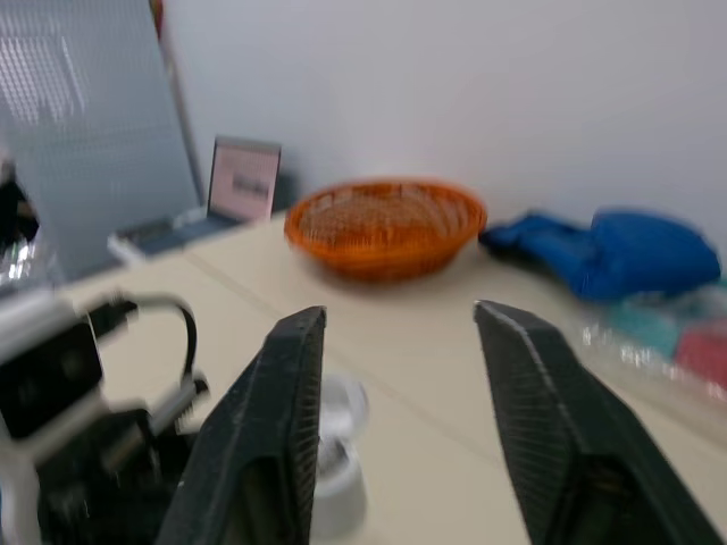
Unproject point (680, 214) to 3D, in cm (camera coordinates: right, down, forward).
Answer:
(36.5, -6.8, 50.1)

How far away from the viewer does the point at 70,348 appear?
17.7cm

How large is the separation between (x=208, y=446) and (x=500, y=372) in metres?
0.056

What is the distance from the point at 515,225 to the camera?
1.948ft

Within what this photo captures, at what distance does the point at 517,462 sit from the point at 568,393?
0.022m

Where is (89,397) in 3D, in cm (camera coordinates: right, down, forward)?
(-12.0, 5.5, 18.9)

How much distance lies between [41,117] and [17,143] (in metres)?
0.088

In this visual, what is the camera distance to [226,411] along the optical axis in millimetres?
66

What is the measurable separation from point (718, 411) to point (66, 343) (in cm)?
44.5

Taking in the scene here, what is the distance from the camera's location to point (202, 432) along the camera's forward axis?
0.211ft

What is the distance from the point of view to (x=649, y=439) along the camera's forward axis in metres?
0.062

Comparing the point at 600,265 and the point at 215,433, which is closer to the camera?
the point at 215,433

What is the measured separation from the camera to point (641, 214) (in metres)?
0.482

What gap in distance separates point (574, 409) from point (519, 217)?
0.585 meters

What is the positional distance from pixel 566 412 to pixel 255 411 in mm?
45

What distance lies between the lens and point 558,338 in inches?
2.94

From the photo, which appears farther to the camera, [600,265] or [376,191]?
[376,191]

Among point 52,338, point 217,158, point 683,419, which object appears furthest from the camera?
point 217,158

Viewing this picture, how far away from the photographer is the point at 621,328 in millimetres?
446

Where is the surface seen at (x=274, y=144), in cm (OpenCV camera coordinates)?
(-21.3, -30.0, 103.0)

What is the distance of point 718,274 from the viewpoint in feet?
1.405

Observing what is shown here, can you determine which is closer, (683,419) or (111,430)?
(111,430)

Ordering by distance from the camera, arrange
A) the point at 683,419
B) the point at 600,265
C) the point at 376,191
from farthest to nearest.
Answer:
the point at 376,191
the point at 600,265
the point at 683,419
